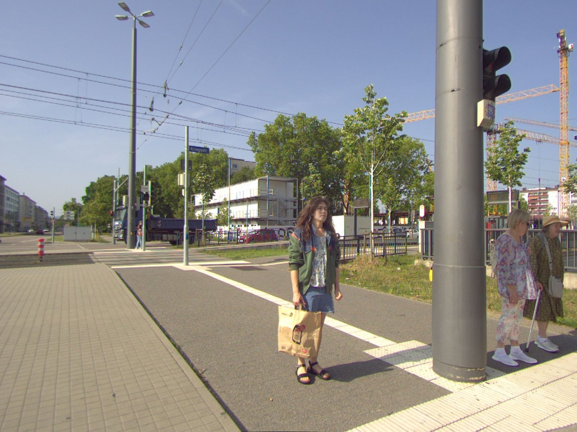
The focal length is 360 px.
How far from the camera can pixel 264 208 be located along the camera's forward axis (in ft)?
168

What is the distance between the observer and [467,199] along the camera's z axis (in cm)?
343

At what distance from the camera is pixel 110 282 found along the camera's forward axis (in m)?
7.44

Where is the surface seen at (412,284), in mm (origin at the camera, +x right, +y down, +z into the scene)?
(3126, 1667, 8998)

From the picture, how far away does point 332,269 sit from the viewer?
11.4 ft

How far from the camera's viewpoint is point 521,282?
3.88 m

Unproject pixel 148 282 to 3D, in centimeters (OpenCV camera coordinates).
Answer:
(-321, 148, 811)

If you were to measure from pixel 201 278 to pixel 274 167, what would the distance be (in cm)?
6140

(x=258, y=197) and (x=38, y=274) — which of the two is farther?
(x=258, y=197)

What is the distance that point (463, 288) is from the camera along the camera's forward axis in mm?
3329

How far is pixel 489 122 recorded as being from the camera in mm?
3335

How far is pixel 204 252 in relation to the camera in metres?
18.5

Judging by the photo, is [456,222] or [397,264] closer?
[456,222]

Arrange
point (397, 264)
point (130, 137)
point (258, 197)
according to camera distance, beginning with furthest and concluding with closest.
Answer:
point (258, 197), point (130, 137), point (397, 264)

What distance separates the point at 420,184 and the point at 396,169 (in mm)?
6667

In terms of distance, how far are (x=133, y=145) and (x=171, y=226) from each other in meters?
9.50

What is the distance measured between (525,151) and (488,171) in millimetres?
2093

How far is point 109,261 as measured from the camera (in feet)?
42.4

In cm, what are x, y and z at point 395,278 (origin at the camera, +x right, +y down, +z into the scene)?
(289, 164, 968)

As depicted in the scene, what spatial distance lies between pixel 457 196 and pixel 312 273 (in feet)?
5.06

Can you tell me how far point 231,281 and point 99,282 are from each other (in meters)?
2.91

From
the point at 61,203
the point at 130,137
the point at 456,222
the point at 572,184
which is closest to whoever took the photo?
the point at 456,222

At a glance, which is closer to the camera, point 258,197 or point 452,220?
point 452,220
